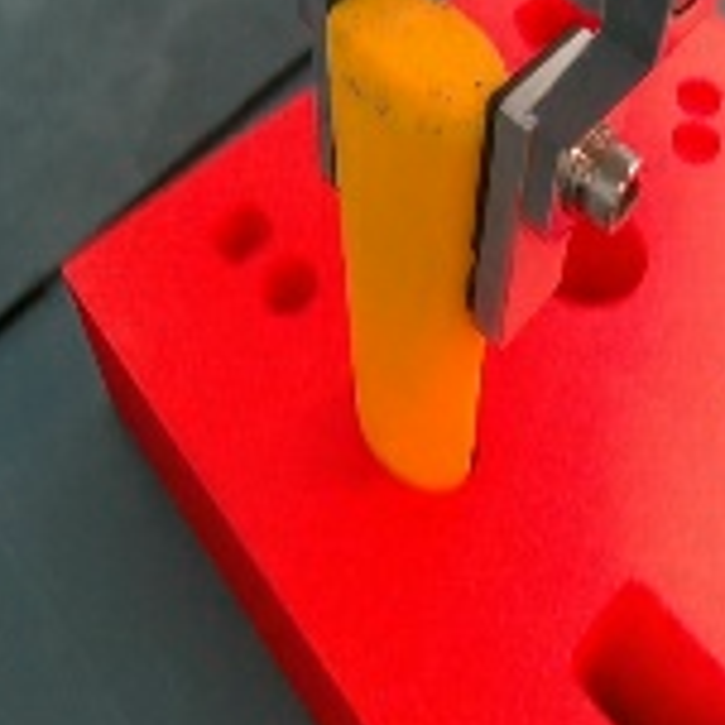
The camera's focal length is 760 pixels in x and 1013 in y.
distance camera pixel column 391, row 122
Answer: 11.9 cm
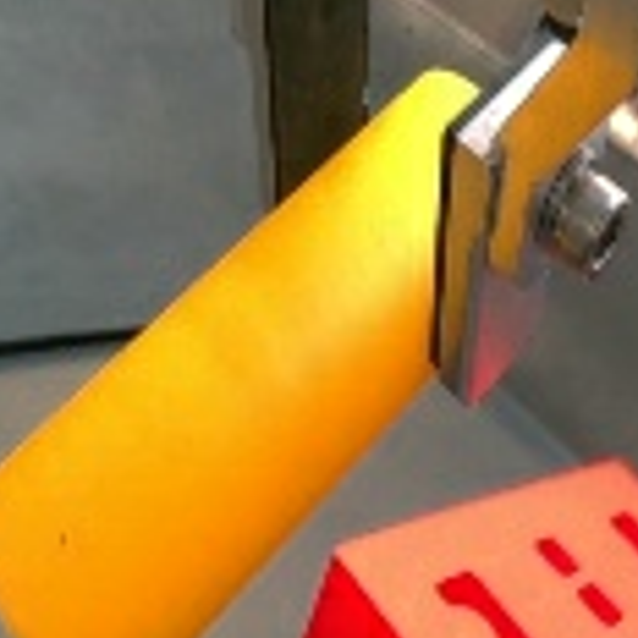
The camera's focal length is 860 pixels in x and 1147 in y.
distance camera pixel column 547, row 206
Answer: 11.4 cm
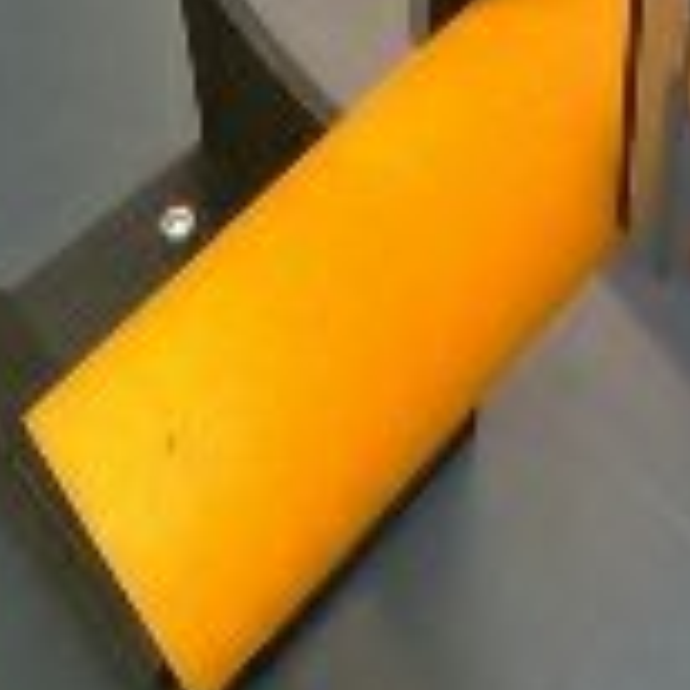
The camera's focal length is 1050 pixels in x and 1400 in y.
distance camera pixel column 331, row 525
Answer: 12.5 cm
